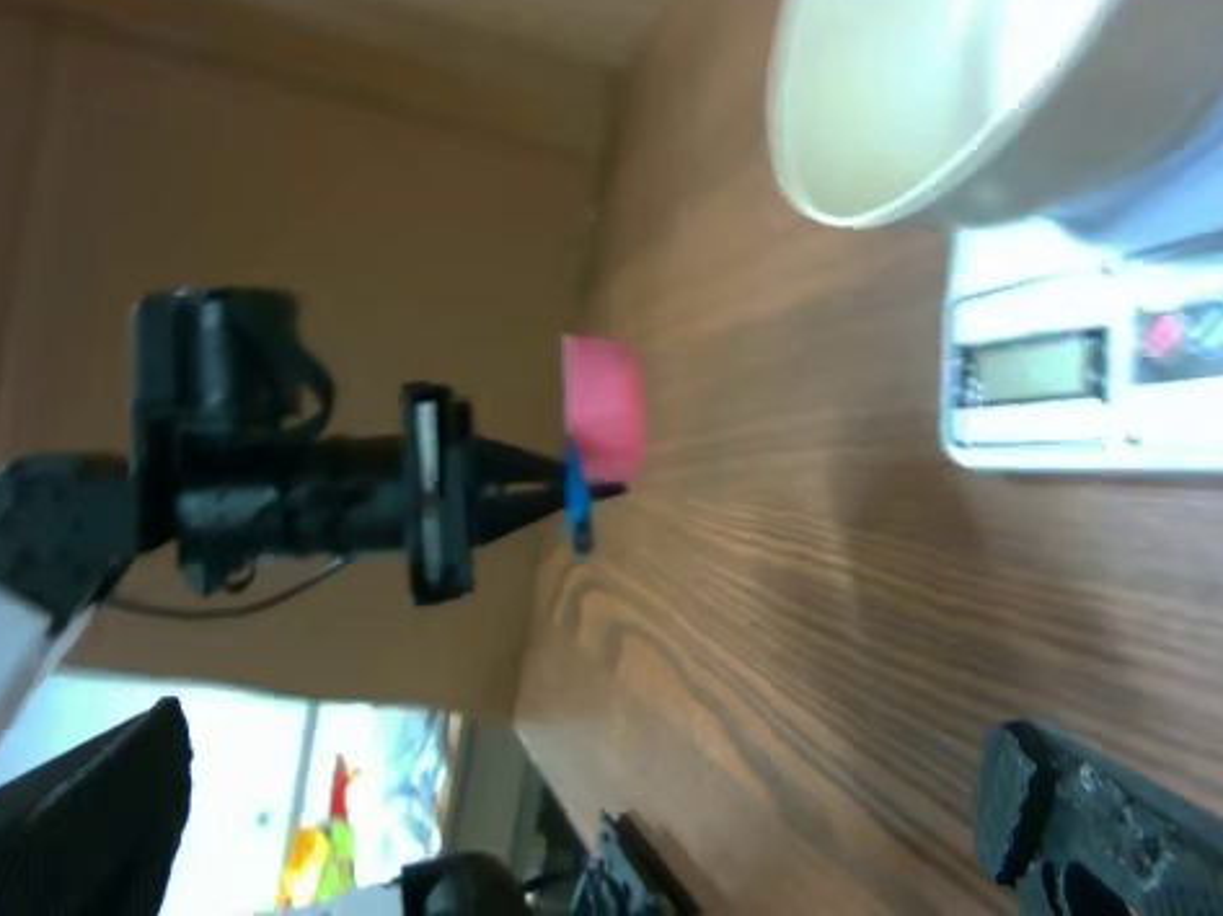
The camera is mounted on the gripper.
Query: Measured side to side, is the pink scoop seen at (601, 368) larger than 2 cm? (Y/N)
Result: Y
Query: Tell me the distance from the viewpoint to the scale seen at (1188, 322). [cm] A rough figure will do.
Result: 23
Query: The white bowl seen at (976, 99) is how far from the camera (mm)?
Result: 293
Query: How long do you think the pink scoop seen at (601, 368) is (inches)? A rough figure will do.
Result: 3
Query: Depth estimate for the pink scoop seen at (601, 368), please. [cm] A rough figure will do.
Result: 39
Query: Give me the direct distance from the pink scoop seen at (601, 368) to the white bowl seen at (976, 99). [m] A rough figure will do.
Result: 0.18
